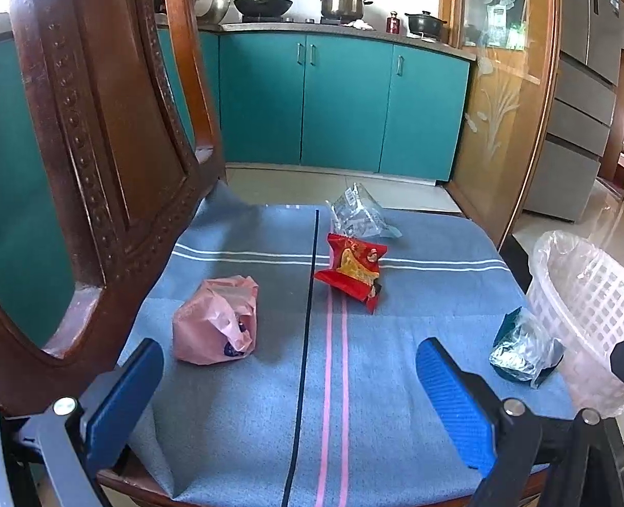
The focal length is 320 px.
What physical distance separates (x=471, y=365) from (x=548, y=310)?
0.119 metres

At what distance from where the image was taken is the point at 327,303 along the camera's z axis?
305 mm

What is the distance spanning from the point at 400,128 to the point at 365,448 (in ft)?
5.056

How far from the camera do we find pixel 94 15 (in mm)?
134

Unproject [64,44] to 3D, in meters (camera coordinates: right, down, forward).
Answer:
(-0.148, -0.129, 0.114)

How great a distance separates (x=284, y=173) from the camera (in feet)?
5.192

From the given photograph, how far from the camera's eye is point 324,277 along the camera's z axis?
0.991 feet

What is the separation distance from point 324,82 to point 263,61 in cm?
30.8

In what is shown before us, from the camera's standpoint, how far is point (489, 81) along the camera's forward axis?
1132 millimetres

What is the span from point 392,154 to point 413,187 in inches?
8.35

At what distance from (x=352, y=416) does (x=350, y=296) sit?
5.11 inches

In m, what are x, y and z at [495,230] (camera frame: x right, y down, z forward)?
(0.782, -0.097, 1.180)

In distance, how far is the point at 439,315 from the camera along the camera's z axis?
0.295 meters

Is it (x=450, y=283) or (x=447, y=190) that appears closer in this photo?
(x=450, y=283)

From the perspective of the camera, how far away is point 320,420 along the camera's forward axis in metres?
0.205

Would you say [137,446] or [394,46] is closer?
[137,446]

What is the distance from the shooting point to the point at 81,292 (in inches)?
6.42

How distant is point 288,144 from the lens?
152.5 centimetres

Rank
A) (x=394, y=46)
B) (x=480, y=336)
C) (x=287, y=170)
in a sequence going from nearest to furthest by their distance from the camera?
1. (x=480, y=336)
2. (x=394, y=46)
3. (x=287, y=170)

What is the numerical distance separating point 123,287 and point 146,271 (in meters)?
0.032

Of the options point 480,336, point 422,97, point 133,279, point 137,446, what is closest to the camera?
point 137,446

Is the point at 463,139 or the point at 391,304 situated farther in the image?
the point at 463,139

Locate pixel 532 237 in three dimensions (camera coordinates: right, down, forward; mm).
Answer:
(1149, -84, 1343)
